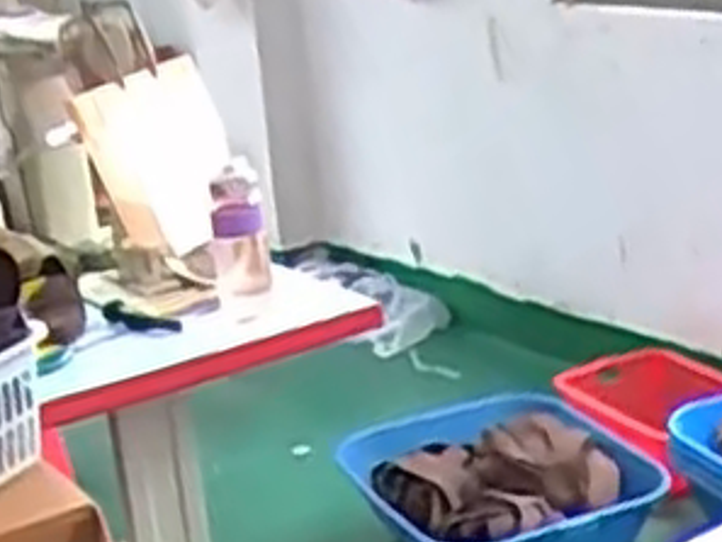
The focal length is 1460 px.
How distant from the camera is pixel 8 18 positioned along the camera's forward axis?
2.092 m

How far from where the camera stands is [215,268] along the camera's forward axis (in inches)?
81.98

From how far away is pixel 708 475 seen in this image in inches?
100.61

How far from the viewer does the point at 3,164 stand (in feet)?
7.240

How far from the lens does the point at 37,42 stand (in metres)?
2.025

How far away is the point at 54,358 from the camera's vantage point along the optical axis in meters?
1.901

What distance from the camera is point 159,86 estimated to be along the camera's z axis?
1.977 m

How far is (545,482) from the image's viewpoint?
262.0cm

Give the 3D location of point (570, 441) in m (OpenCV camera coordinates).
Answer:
(0.395, 0.321, 2.732)

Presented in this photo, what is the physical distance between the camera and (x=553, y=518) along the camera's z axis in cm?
253.0

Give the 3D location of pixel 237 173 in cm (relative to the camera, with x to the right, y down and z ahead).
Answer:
(-15.3, -12.3, 186.1)
